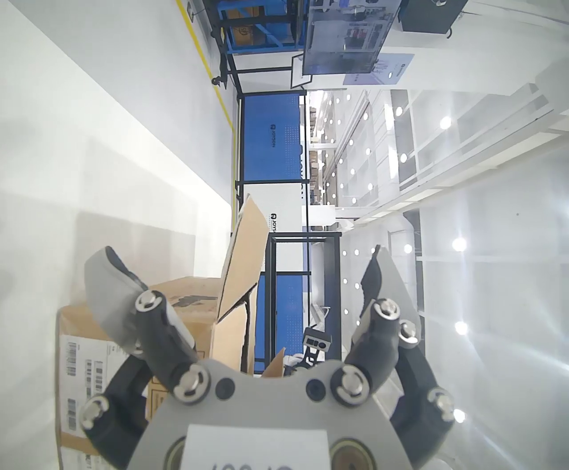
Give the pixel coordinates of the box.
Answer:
[191,294]

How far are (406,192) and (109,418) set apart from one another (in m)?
5.271

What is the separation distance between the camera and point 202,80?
205.5 cm

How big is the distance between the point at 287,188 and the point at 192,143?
167.7 cm

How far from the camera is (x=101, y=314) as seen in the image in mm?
75

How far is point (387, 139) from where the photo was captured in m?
4.489

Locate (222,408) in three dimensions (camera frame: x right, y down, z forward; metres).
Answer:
(-0.013, 0.043, 0.053)

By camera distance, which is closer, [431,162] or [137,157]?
[137,157]

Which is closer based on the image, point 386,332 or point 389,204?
point 386,332

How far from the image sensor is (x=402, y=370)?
7.4 cm

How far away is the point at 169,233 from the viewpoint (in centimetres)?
40.7

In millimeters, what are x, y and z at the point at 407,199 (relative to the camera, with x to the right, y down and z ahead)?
(2752, -794, 4236)

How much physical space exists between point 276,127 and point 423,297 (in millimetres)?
4418

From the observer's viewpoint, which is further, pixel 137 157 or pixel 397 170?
pixel 397 170

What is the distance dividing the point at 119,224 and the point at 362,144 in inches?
231.13

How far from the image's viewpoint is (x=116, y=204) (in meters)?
0.273

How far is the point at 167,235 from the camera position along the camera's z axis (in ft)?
1.304

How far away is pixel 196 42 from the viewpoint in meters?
1.870
